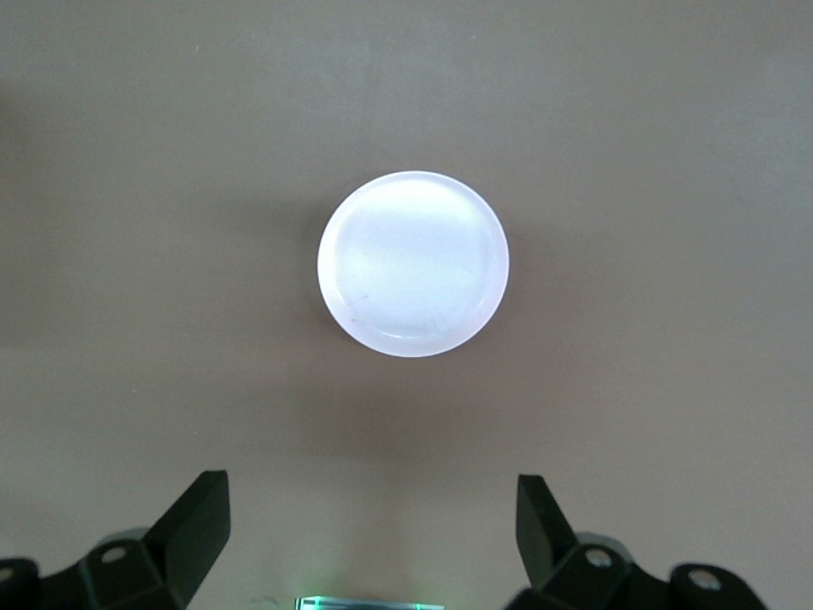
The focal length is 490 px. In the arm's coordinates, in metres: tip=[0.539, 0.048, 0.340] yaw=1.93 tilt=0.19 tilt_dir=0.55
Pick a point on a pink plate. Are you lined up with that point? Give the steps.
Pink plate: pixel (413, 266)
Spot straight below the gripper: (382, 265)
Offset right in the picture ≈ 0.031 m
Offset up in the picture ≈ -0.001 m
Picture right, in the arm's axes = (cos(yaw), sin(yaw)) = (cos(1.93), sin(1.93)) = (-0.352, 0.936)
Picture up, in the arm's axes = (-sin(yaw), cos(yaw)) = (-0.936, -0.352)
Move = offset right · picture right + offset up · picture up = 0.031 · (-0.352, 0.936) + (-0.001) · (-0.936, -0.352) = (-0.010, 0.029) m
Target = tip + move = (0.539, 0.048) + (-0.010, 0.029) = (0.529, 0.077) m
Length of the move = √((-0.010)² + 0.029²) = 0.031 m
Lined up (within 0.02 m)? 0.031 ≥ 0.02, so no
